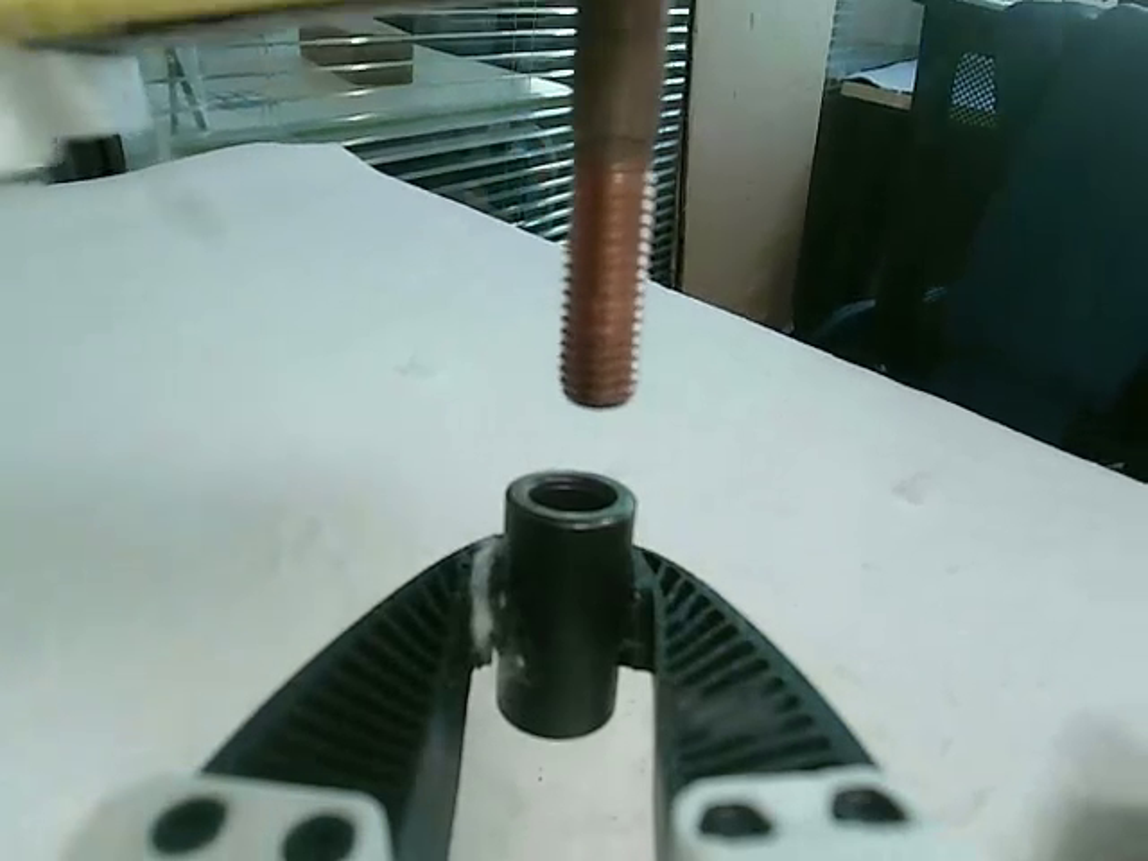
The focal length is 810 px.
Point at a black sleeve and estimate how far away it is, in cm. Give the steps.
Pixel: (569, 535)
Endpoints: (550, 737), (570, 472)
Size in pixels = √((570 - 550)² + (737 - 472)²) = 266 px
Physical size ≈ 4.2 cm
Depth = focal length · physical size / size in pixels = 810 · 4.2 / 266 = 12.8 cm
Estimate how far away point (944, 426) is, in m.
0.44
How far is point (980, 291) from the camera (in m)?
0.48
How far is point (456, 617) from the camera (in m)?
0.11
